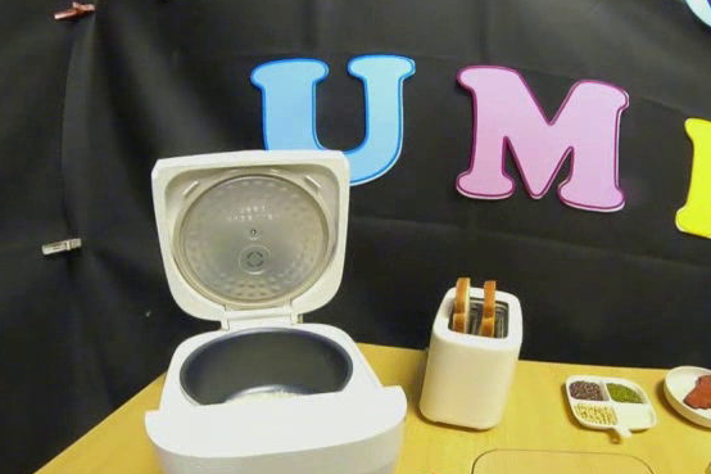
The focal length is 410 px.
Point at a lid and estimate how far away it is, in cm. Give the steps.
Position in the image: (247, 203)
Endpoints: (161, 244), (344, 231)
Size in pixels = √((344 - 161)² + (244 - 231)²) = 183 px
Real size ≈ 23.3 cm
Distance = focal length × real size / size in pixels = 410 × 23.3 / 183 = 52.2 cm
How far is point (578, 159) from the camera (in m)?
0.629
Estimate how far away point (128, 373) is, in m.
1.000
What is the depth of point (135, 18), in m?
0.709
